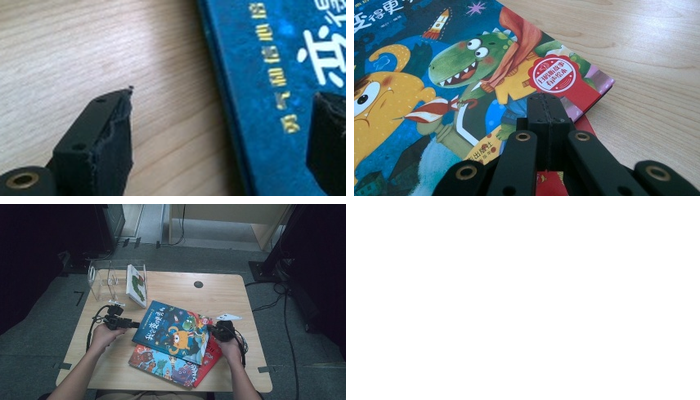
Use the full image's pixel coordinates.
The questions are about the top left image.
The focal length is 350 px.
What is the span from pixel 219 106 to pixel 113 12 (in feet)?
0.195

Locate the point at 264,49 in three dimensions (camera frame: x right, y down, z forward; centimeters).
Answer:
(3.7, -1.9, 13.8)

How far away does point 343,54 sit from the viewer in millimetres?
154

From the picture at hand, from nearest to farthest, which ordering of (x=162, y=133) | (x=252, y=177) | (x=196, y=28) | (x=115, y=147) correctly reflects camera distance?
1. (x=115, y=147)
2. (x=252, y=177)
3. (x=162, y=133)
4. (x=196, y=28)

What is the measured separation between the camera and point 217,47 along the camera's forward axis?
132mm

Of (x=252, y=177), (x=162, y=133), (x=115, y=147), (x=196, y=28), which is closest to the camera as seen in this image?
(x=115, y=147)

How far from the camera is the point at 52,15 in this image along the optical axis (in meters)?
0.134

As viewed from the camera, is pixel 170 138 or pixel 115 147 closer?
pixel 115 147

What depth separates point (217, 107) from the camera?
0.151m

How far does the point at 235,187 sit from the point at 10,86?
0.095 metres

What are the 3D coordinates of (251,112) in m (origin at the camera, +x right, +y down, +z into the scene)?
(0.029, 0.005, 0.128)

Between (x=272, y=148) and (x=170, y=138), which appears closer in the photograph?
(x=272, y=148)

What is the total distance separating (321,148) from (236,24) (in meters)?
0.064

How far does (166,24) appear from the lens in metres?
0.152

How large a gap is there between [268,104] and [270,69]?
1.5 cm

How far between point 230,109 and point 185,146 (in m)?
0.025

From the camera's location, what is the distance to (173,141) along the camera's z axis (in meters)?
0.139

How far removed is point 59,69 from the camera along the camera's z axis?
129 millimetres

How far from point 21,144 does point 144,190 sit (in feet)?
0.150

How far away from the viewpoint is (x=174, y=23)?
15.4cm

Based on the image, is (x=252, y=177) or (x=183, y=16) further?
(x=183, y=16)

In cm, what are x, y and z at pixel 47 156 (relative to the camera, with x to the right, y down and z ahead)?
(-4.3, 2.0, 11.9)

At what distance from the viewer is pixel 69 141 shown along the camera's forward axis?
7.5 centimetres
